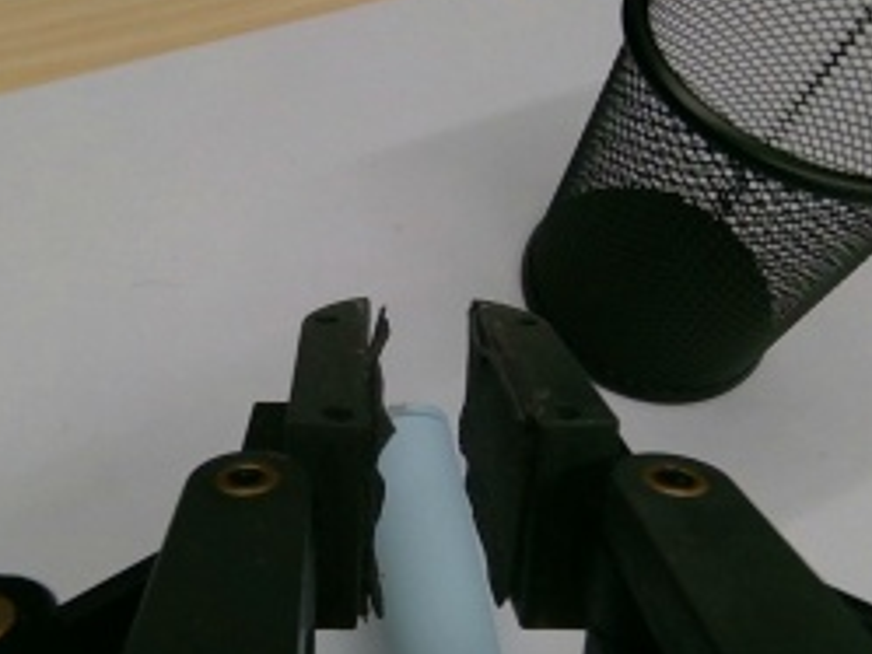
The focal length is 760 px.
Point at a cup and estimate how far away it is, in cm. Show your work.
Position in the image: (751, 211)
Edges: (625, 3), (843, 276)
Apparent span = sqrt((843 - 625)**2 + (276 - 3)**2) = 349 px
True span ~ 8.2 cm
Distance from the camera = focal length * true span / apparent span = 760 * 8.2 / 349 = 17.9 cm
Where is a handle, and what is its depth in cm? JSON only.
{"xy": [443, 645], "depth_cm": 17.0}
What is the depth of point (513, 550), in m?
0.09
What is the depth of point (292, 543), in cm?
6.6
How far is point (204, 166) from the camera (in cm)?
26.4
